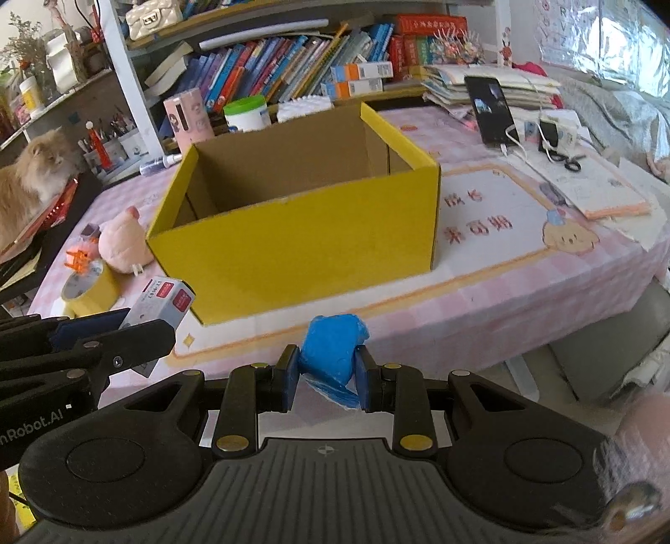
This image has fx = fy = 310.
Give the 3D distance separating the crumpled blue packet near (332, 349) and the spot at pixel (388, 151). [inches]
10.3in.
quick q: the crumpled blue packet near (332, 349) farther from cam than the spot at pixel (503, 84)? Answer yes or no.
No.
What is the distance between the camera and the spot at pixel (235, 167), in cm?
39.9cm.
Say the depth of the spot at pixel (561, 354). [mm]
829mm.
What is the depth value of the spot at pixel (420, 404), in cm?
7.3cm.
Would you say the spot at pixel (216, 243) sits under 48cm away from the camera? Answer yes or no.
Yes.
